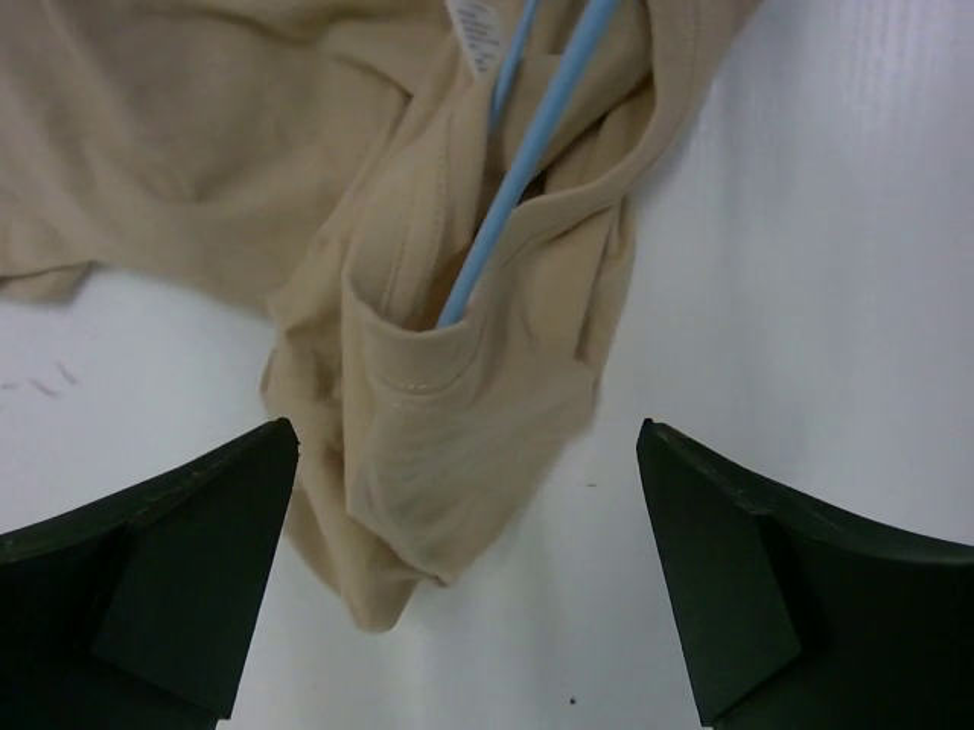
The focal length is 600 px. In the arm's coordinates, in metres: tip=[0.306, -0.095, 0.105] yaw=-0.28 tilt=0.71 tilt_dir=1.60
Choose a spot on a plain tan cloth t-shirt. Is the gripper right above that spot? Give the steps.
Plain tan cloth t-shirt: at (292, 158)
Going straight down, the gripper lands at: (499, 402)
Offset right in the image ≈ -0.097 m
Offset up in the image ≈ 0.083 m
Image right, in the arm's axes = (cos(yaw), sin(yaw)) = (cos(-0.28), sin(-0.28)) = (0.961, -0.276)
Image up, in the arm's axes = (-sin(yaw), cos(yaw)) = (0.276, 0.961)
Move = offset right · image right + offset up · image up = -0.097 · (0.961, -0.276) + 0.083 · (0.276, 0.961) = (-0.070, 0.107) m
Target = tip + move = (0.306, -0.095) + (-0.070, 0.107) = (0.236, 0.012) m
Distance to move = √((-0.070)² + 0.107²) = 0.128 m
Lined up (within 0.02 m)? 0.128 ≥ 0.02, so no
